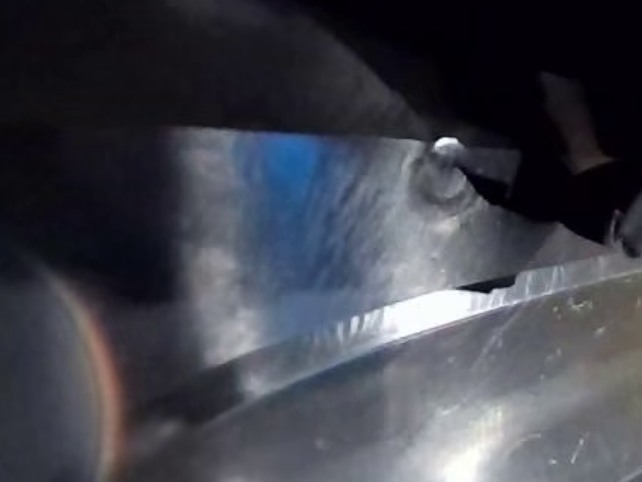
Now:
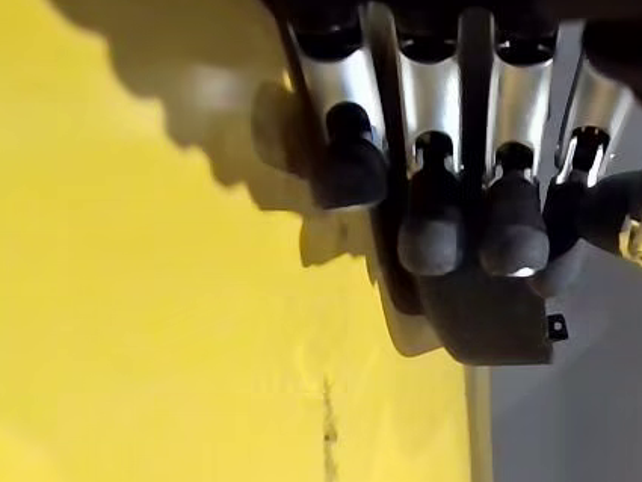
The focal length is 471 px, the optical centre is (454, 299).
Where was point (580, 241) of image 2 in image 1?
on the gripper
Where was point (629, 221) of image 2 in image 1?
on the gripper
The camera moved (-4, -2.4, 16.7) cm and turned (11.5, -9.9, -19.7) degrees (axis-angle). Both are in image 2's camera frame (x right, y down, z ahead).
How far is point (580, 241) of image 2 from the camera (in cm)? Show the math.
Same point in image 1: it moves with the camera, so can't triangulate
Depth ≈ 10.6 cm
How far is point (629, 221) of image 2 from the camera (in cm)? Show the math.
Same point in image 1: it moves with the camera, so can't triangulate
Depth ≈ 8.8 cm
